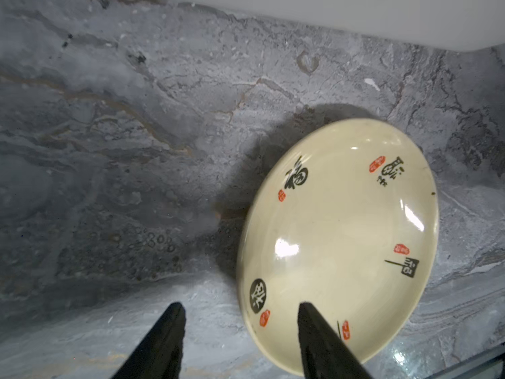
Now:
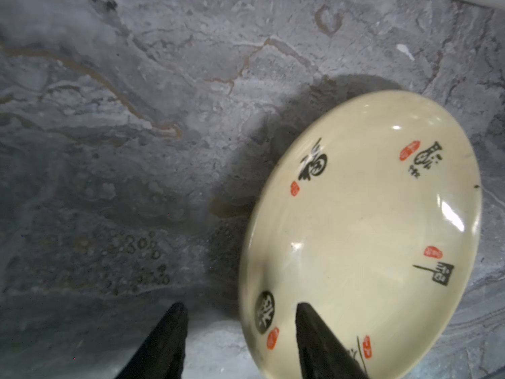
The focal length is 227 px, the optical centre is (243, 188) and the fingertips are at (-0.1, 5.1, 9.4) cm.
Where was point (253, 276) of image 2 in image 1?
[248, 267]
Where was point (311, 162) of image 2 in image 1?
[294, 174]
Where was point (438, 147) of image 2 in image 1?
[400, 161]
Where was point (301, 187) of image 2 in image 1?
[287, 194]
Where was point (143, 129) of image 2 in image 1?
[163, 150]
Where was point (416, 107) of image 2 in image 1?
[378, 131]
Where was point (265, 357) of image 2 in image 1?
[259, 333]
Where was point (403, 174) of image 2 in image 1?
[373, 183]
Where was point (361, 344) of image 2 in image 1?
[340, 328]
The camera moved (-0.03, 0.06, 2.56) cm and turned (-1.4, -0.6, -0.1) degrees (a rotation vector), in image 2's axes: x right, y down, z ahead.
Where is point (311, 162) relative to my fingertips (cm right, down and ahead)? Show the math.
In image 1: (294, 174)
Lens distortion: small
With the camera's turn undone = (294, 174) rotated by (1.4, 0.6, 0.1) degrees = (297, 168)
Parallax in x = 297 - 311 = -14 px
Pixels from centre = 297 - 243 = 54 px
Depth = (focal length * move right - pixels from centre * move ahead) / parallax = (227 * (-0.03) - 54 * 2.56) / (-14) = (-6.81 - 138.24) / (-14) = -145.05 / (-14) = 10.4 cm
Right of the camera = (x - centre x) * depth / focal length = (311 - 243) * 10.4 / 227 = 3.1 cm
Down from the camera = (y - centre y) * depth / focal length = (162 - 188) * 10.4 / 227 = -1.2 cm
Offset = (right, down, depth) - fingertips = (3.1, -1.2, 10.4) - (-0.1, 5.1, 9.4) = (3.2, -6.3, 1.0) cm
Is that point where the fingertips would close? no
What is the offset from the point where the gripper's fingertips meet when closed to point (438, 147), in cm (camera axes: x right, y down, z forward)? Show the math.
In image 1: (400, 161)
Lens distortion: small
With the camera's turn undone = (400, 161) rotated by (1.4, 0.6, 0.1) degrees = (404, 155)
Parallax in x = 404 - 438 = -34 px
Pixels from centre = 404 - 243 = 161 px
Depth = (focal length * move right - pixels from centre * move ahead) / parallax = (227 * (-0.03) - 161 * 2.56) / (-34) = (-6.81 - 412.16) / (-34) = -418.97 / (-34) = 12.3 cm
Right of the camera ≈ 10.6 cm
Down from the camera ≈ -2.0 cm
Offset = (right, down, depth) - fingertips = (10.6, -2.0, 12.3) - (-0.1, 5.1, 9.4) = (10.7, -7.1, 2.9) cm
Is that point where the fingertips would close? no
